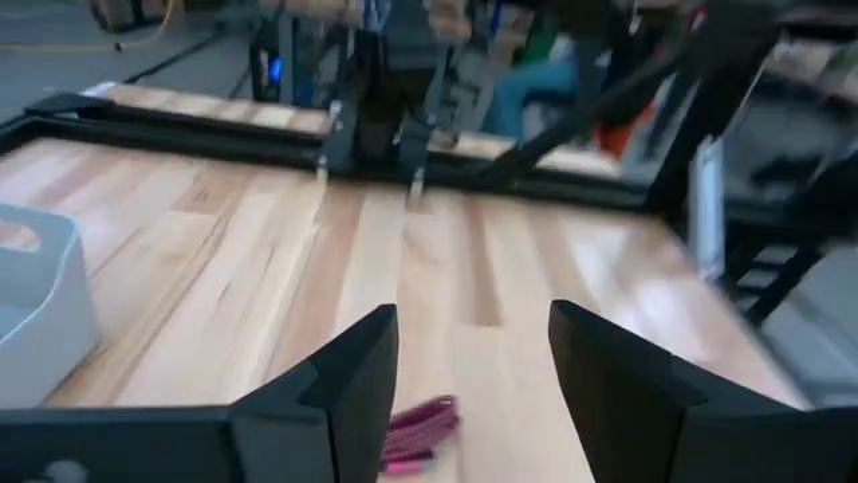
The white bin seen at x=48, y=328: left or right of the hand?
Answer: Going by the photo, left.
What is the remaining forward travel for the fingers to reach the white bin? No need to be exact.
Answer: 105 millimetres or so.
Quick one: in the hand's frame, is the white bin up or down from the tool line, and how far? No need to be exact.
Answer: A correction of 66 millimetres down.
